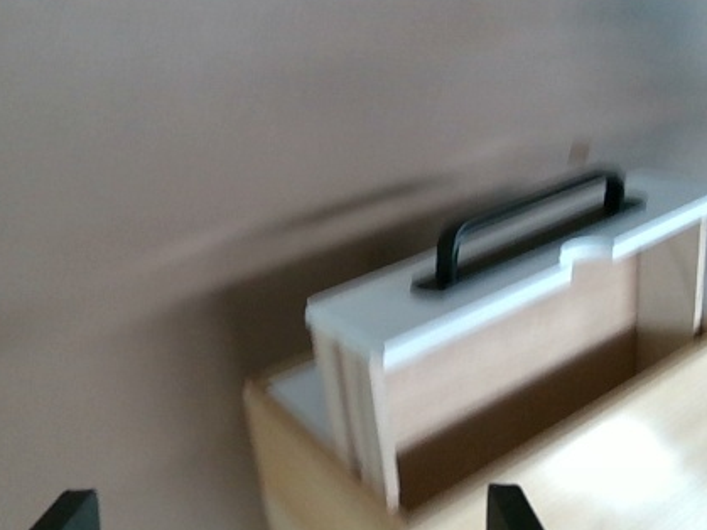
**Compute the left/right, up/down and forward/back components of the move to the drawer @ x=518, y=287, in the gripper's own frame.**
Right 11.4 cm / up 2.3 cm / forward 21.5 cm

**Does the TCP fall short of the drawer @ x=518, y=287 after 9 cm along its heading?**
Yes

